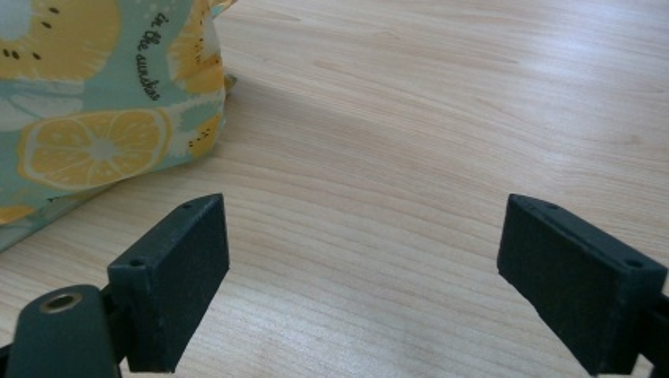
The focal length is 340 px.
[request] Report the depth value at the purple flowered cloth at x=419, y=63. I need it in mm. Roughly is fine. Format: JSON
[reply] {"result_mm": null}
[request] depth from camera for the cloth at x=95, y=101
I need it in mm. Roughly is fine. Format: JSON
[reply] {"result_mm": 144}
